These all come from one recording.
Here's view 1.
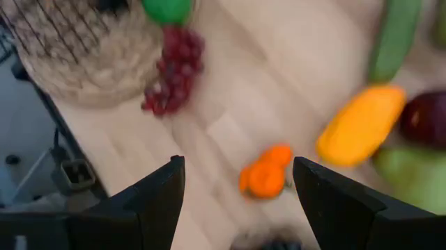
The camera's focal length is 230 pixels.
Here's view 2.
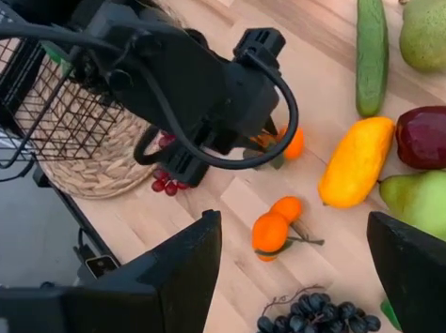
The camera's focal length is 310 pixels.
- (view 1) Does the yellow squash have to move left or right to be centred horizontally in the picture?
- Left.
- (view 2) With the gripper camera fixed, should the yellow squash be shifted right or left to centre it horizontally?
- Left.
